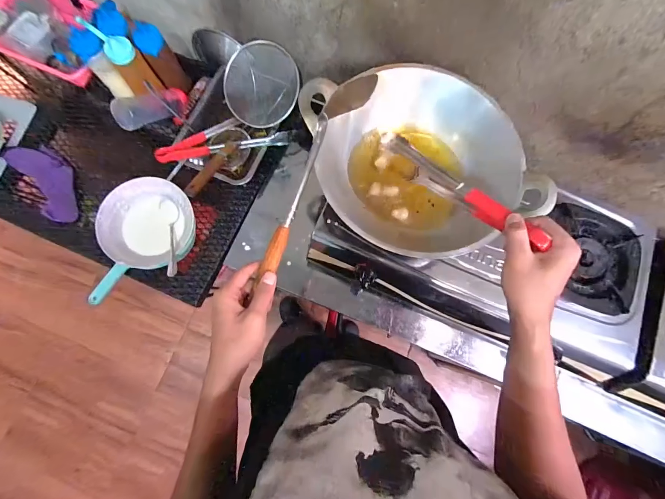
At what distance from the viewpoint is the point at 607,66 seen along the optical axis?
489 mm

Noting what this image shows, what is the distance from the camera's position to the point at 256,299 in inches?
15.21

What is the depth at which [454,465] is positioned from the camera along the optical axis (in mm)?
262

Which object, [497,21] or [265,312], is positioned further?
[497,21]

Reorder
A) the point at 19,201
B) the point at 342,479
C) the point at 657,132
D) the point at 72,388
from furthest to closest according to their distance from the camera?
1. the point at 72,388
2. the point at 19,201
3. the point at 657,132
4. the point at 342,479

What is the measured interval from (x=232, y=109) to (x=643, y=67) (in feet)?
2.602

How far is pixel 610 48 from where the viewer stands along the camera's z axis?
46.2 centimetres

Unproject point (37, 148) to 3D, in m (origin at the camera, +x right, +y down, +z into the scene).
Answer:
(-0.772, -0.263, 0.822)

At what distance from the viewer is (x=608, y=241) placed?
2.229ft

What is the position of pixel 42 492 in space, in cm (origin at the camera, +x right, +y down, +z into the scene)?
(-122.7, 102.8, 132.8)

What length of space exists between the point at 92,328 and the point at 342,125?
5.368 feet

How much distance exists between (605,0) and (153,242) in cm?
87.5

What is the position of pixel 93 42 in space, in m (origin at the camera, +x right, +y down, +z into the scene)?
(-0.543, -0.469, 0.714)

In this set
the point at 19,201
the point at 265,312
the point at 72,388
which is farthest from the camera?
the point at 72,388

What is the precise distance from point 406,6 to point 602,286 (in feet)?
2.222

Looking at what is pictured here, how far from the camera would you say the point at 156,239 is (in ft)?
2.318

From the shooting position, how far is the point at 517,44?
510mm

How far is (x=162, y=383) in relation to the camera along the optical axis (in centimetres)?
144.8

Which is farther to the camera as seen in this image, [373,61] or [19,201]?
[19,201]

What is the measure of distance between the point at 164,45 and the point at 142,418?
1.451 m

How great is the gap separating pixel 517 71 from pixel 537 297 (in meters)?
0.422

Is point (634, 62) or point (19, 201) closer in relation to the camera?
point (634, 62)

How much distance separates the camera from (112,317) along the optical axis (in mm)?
1505
